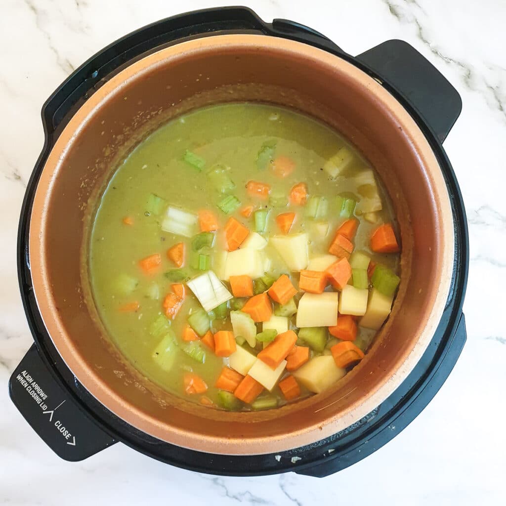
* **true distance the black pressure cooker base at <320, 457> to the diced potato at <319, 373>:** 2.1 inches
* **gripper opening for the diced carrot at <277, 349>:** 0.5 inches
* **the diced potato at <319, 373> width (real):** 0.9 inches
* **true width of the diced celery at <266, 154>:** 0.4 inches
